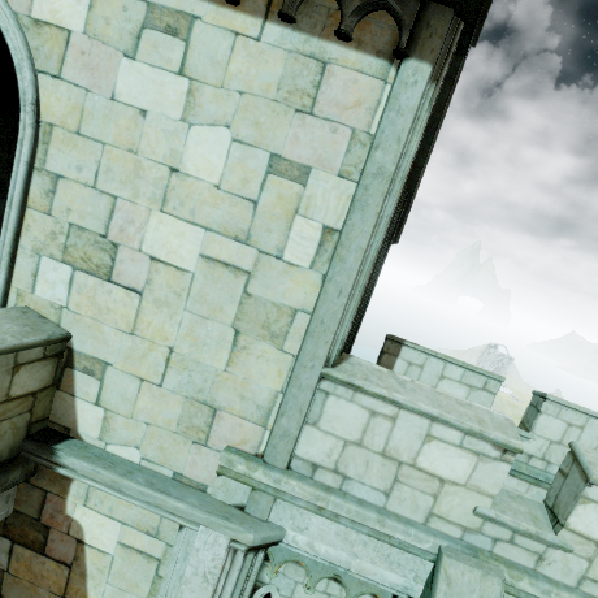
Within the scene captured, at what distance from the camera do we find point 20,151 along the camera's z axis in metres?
4.89

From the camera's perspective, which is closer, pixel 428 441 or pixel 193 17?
pixel 428 441

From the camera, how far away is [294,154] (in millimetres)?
4256

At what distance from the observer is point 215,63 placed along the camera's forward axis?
172 inches

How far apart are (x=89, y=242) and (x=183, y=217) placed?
1.13 metres

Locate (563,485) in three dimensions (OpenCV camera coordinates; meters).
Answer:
(2.90, 2.04, 4.13)

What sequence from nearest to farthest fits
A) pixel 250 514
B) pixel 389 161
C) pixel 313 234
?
pixel 389 161, pixel 313 234, pixel 250 514

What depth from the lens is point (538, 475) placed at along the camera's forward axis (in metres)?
6.90

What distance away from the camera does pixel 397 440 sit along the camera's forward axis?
13.7 feet

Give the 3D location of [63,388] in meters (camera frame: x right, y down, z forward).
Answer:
(-2.72, 1.06, 5.02)

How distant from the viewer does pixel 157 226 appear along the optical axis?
4625 mm

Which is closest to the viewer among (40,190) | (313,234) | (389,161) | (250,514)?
(389,161)

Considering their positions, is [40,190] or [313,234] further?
[40,190]

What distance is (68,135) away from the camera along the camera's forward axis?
478 cm

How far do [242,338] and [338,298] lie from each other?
1135 millimetres

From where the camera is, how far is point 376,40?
4026 mm

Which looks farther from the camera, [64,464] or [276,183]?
[64,464]

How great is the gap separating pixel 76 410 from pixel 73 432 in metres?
0.28

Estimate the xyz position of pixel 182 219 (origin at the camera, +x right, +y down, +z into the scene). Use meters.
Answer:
(-1.19, -0.80, 4.56)

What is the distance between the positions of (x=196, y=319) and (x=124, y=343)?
3.03ft

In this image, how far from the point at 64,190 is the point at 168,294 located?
61.6 inches

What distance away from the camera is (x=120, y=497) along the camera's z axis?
15.1 feet

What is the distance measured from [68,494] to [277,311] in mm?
3510
